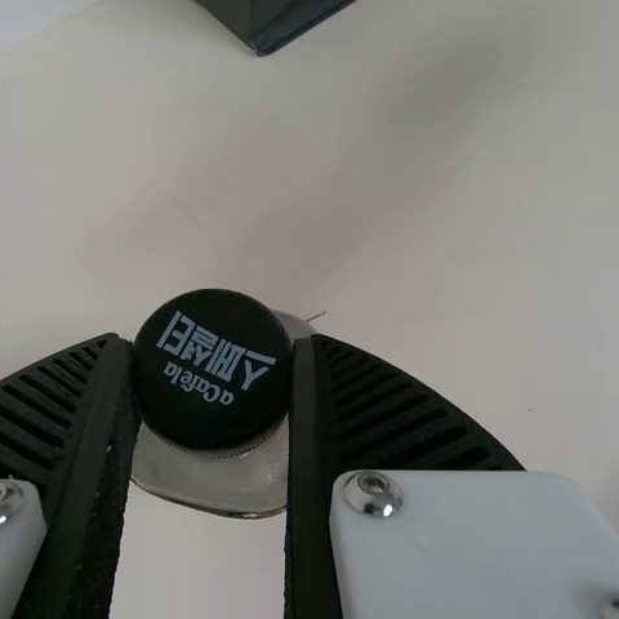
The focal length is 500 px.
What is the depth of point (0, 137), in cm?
36.2
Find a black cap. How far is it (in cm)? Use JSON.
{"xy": [213, 351], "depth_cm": 11.7}
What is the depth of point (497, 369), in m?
0.299
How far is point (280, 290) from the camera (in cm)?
31.8
